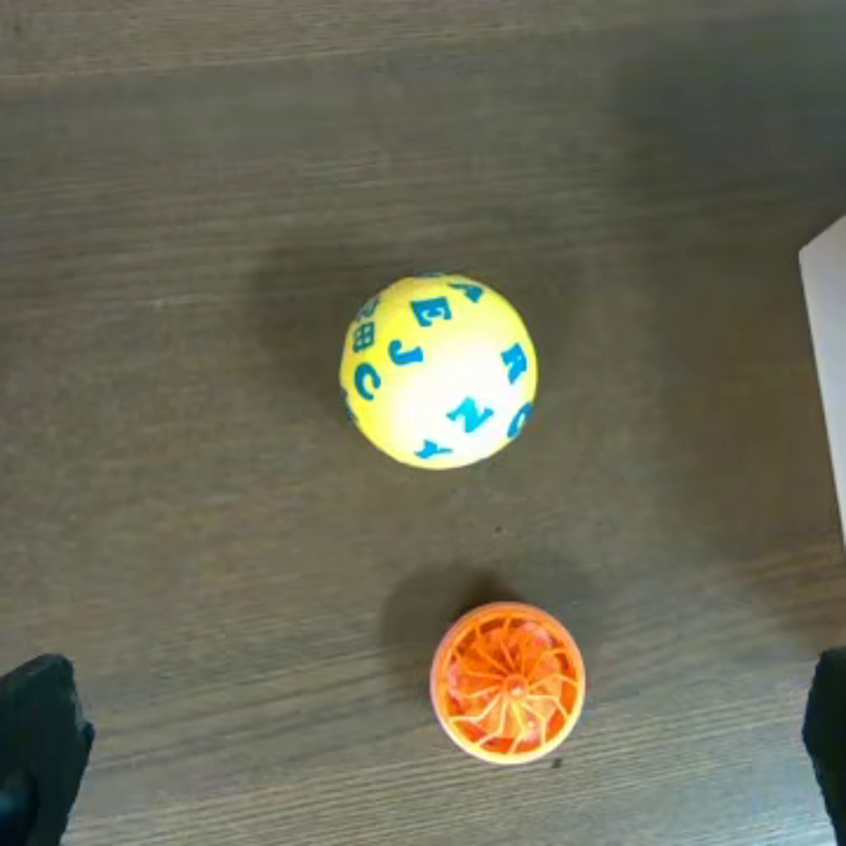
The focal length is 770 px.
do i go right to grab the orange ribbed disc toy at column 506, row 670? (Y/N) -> Y
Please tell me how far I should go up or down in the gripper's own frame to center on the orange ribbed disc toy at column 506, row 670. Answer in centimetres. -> 11.1cm down
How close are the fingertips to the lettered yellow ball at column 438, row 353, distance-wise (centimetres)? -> 14.7cm
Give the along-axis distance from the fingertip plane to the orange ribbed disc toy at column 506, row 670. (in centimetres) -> 11.9cm
